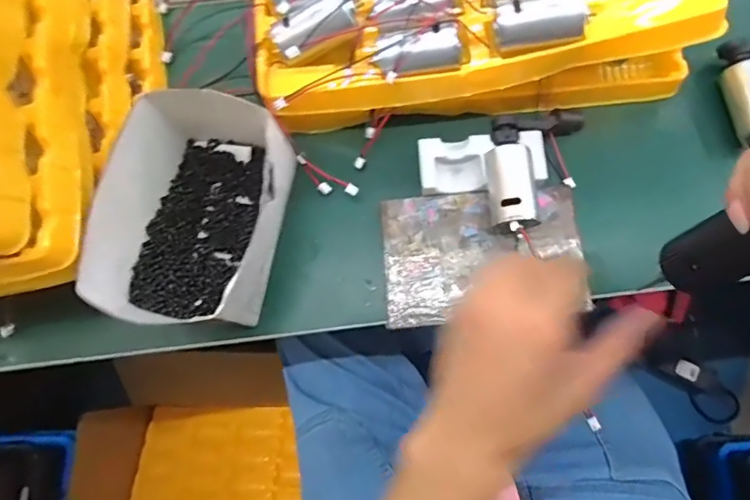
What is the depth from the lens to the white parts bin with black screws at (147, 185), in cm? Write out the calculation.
Edges: (217, 90), (159, 325)
Actual size across the line of sight ≈ 17.3 cm
Apparent size = √((217 − 159)² + (325 − 90)²) = 242 px
Focal length ≈ 510 px
Distance from the camera = focal length × actual size / apparent size = 510 × 17.3 / 242 = 36.5 cm
